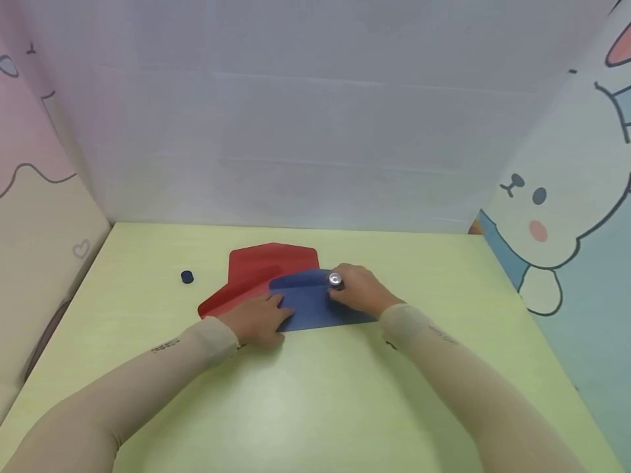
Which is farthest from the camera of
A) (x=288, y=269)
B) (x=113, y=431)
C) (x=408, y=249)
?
(x=408, y=249)

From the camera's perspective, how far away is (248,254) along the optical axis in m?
0.75

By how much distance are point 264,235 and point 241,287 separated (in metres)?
0.17

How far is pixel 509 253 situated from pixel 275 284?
54.4cm

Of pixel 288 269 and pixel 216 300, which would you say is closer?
pixel 216 300

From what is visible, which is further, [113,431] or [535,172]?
[535,172]

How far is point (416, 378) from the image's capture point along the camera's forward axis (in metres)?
0.61

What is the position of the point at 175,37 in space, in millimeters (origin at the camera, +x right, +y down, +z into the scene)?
(-247, -391, 530)

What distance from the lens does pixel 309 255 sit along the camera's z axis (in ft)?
2.54

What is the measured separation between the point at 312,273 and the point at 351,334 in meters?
0.17

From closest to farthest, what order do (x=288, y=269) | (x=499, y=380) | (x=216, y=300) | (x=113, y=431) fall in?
(x=113, y=431), (x=499, y=380), (x=216, y=300), (x=288, y=269)

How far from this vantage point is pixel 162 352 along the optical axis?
405 millimetres

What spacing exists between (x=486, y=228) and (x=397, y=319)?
47.3 cm

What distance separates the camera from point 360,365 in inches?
24.10

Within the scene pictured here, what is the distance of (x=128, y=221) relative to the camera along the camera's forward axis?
773mm

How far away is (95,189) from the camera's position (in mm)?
698

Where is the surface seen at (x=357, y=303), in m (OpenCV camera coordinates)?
(0.078, 0.141, 0.606)

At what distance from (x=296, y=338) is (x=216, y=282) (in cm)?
22.3

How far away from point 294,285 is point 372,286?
0.635ft

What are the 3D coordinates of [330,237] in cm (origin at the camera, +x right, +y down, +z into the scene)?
(3.9, 0.4, 84.8)

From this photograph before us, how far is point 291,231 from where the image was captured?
32.46 inches

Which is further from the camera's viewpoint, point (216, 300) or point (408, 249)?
point (408, 249)

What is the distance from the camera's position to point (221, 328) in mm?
475
